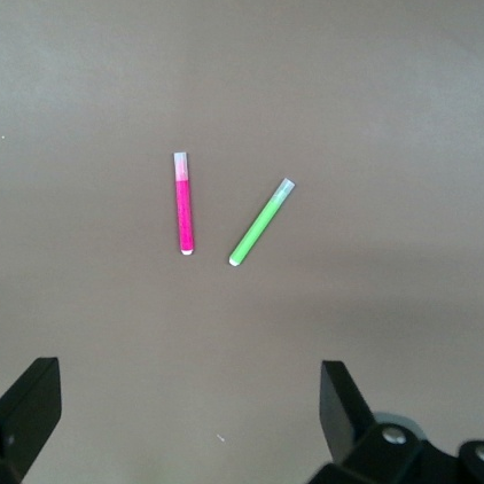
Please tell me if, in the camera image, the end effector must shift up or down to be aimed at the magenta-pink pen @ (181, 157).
up

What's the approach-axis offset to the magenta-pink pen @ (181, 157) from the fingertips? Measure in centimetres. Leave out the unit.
41.5

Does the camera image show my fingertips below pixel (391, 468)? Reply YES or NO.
NO

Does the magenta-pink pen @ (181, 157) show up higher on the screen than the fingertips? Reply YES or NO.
YES

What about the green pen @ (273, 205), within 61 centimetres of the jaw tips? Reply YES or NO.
YES

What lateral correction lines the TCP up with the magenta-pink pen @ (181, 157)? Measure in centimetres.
3.9 to the left

